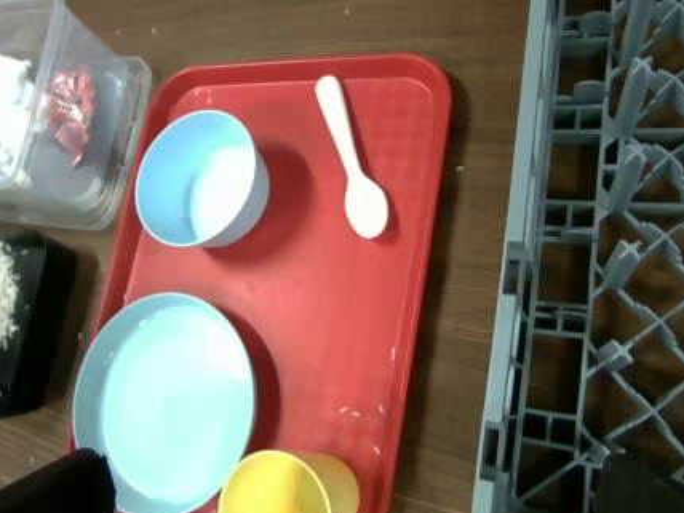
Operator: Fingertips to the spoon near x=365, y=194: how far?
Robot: 33.4 cm
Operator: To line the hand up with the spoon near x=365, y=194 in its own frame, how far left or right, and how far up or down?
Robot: right by 0.9 cm and down by 3.3 cm
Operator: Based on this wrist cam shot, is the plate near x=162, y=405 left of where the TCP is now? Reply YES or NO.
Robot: YES
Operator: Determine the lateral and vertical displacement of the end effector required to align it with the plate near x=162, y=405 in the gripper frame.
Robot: left by 16.4 cm and down by 20.6 cm
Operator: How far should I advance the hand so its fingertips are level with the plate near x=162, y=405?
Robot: 28.9 cm
